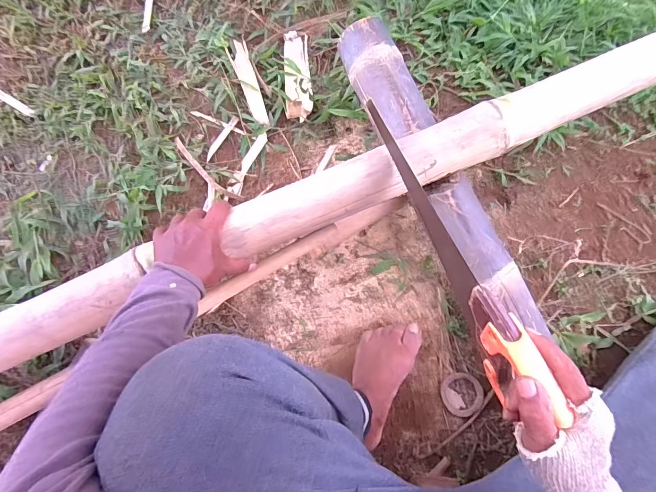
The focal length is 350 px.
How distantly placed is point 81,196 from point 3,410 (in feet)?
1.257

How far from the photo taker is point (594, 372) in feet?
2.033

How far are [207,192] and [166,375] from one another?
20.52 inches

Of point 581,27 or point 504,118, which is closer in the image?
point 504,118

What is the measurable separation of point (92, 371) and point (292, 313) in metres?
0.377

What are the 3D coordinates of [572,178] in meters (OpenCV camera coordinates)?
(0.499, -0.138, 0.718)

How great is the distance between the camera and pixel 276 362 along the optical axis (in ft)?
1.071

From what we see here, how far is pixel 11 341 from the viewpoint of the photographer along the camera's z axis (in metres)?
0.481

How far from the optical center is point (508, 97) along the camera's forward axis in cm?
52.7

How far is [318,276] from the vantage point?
2.180 ft

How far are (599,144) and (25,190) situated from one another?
45.80 inches

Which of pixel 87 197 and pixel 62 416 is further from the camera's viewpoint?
pixel 87 197

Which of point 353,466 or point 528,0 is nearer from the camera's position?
point 353,466

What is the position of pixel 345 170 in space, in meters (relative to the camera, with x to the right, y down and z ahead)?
(0.024, -0.109, 0.507)

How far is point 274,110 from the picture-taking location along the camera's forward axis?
0.747 metres

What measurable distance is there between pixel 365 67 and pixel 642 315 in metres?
0.660

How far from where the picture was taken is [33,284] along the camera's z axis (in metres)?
0.620

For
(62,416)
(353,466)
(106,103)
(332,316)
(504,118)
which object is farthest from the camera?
(106,103)

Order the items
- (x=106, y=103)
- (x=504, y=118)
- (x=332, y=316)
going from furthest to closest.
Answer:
(x=106, y=103) → (x=332, y=316) → (x=504, y=118)

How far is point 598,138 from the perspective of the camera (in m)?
0.728

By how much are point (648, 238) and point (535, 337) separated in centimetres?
54.7

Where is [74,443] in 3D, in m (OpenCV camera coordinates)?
(-0.175, 0.137, 0.243)

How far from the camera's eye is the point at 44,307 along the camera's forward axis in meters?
0.478
